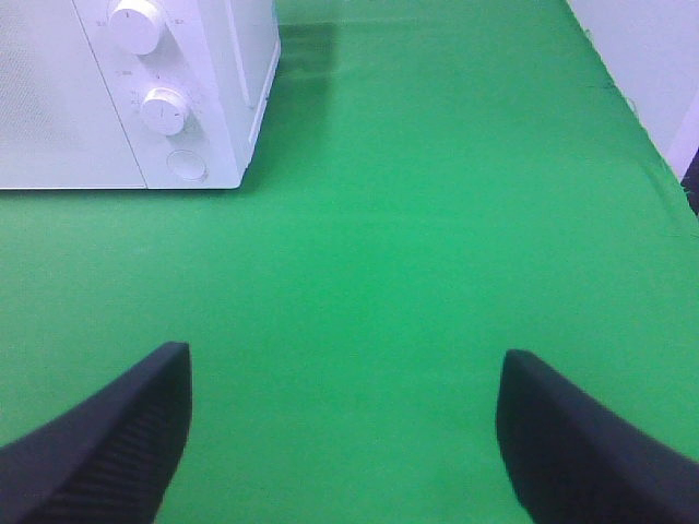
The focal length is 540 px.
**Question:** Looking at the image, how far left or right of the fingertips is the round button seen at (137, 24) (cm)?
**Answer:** 14.9 centimetres left, approximately.

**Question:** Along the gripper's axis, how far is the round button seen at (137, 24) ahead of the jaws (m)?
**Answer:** 0.337 metres ahead.

